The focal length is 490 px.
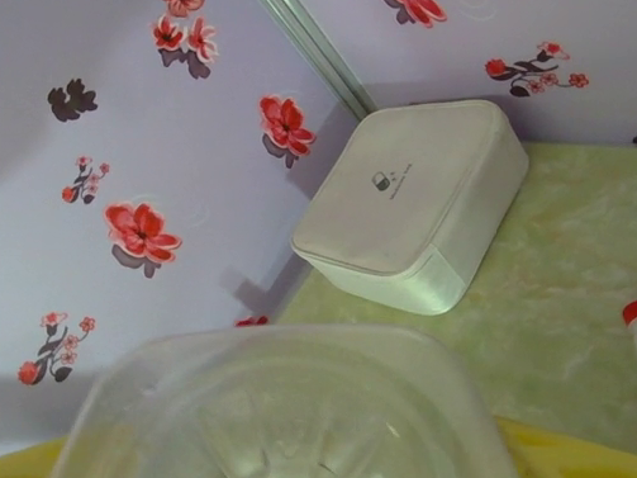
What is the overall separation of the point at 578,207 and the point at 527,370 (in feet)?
0.638

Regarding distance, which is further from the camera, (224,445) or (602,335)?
(602,335)

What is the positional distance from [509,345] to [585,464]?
46.7 cm

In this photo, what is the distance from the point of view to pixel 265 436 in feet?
0.294

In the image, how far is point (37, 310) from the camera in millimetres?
609

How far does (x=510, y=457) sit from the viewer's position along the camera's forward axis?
75mm

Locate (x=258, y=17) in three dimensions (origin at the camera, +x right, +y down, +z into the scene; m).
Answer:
(-0.086, -0.317, 0.708)

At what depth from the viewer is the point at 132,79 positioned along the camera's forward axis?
625 millimetres

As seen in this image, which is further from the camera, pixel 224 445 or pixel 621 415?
pixel 621 415

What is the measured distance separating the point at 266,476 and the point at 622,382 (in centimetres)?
44.2

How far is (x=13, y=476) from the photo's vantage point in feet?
0.222

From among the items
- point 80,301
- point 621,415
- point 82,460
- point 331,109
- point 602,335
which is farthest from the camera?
point 331,109

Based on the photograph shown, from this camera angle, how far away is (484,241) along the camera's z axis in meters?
0.576

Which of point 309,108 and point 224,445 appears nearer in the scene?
point 224,445

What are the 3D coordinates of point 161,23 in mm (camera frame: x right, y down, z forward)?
(-205, -280, 633)

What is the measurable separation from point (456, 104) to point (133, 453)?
2.023ft

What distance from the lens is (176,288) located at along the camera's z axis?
71.8cm

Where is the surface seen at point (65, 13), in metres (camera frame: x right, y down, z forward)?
(-0.299, -0.266, 0.566)

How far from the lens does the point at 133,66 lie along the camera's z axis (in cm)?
62.3

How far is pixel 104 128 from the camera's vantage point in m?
0.617

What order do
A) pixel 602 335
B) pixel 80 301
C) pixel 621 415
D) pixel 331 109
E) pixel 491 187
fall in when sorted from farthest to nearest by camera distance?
pixel 331 109, pixel 80 301, pixel 491 187, pixel 602 335, pixel 621 415

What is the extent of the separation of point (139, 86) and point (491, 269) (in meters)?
0.492

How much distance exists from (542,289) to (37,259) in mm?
592
